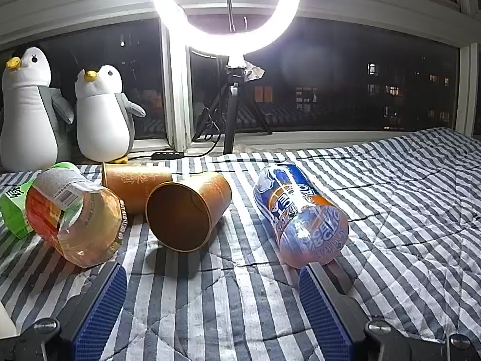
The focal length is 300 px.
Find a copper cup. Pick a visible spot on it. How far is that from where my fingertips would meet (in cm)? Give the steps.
Where the fingertips would meet: pixel (214, 270), depth ≈ 12.9 cm
Copper cup: pixel (133, 182), depth ≈ 34.4 cm
Ahead = object depth - fingertip depth = 34.4 - 12.9 = 21.5 cm
Right of the fingertips ≈ -9.3 cm
Down from the fingertips ≈ -4.2 cm
Straight-line distance = √(ahead² + right² + down²) = √(21.5² + (-9.3)² + (-4.2)²) = 23.8 cm
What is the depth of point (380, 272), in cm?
23.9
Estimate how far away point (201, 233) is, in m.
0.303
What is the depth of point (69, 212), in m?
0.243
